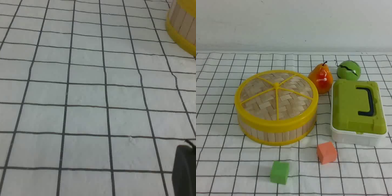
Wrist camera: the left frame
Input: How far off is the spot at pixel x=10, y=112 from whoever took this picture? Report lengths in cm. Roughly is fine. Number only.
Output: 27
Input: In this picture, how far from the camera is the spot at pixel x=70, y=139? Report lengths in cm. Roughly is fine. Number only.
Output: 25
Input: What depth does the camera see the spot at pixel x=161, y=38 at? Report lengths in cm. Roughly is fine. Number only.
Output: 43
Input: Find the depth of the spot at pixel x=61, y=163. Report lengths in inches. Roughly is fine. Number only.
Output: 9
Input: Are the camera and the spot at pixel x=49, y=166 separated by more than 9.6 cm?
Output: Yes.
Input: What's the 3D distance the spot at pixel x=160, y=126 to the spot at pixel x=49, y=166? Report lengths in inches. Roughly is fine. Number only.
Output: 5
